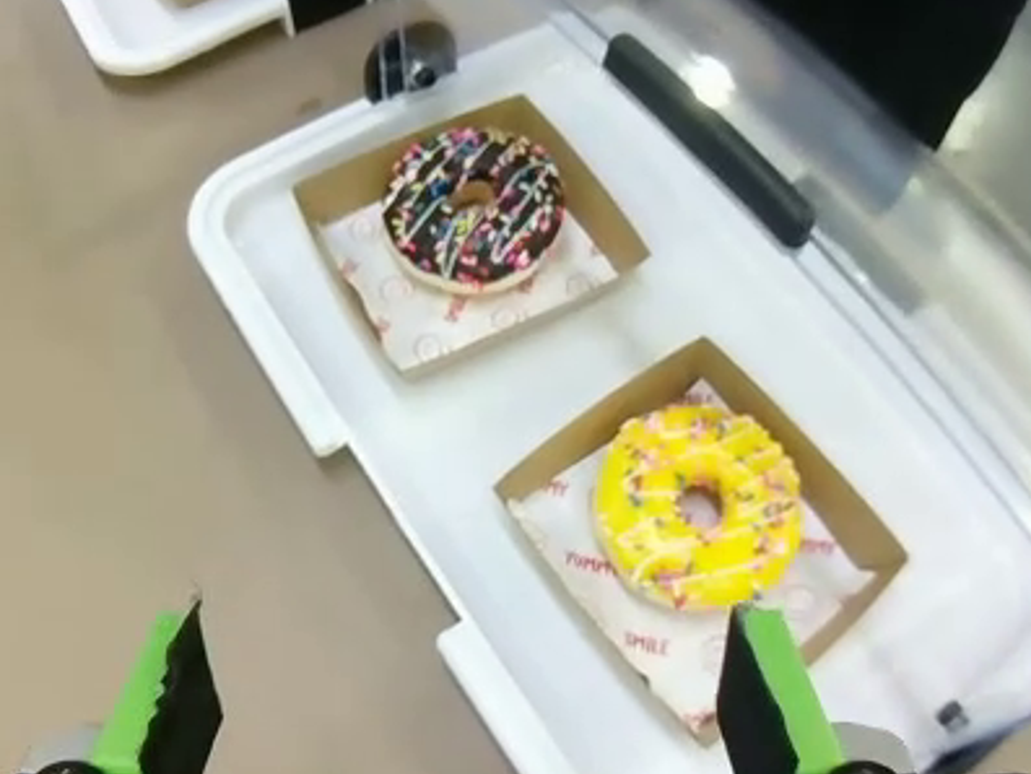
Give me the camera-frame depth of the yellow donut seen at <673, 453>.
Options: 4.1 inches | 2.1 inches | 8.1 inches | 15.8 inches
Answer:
15.8 inches
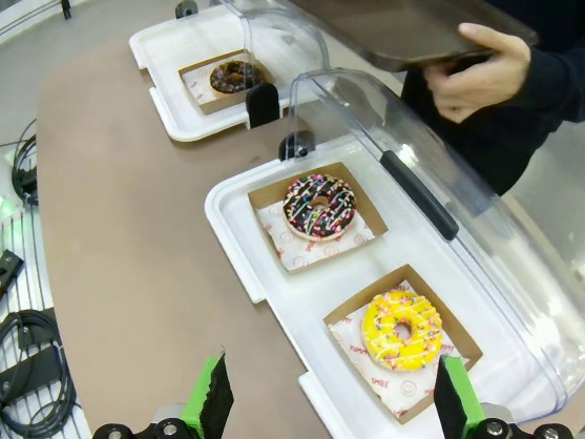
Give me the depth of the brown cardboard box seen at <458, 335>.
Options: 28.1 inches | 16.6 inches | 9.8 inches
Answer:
16.6 inches
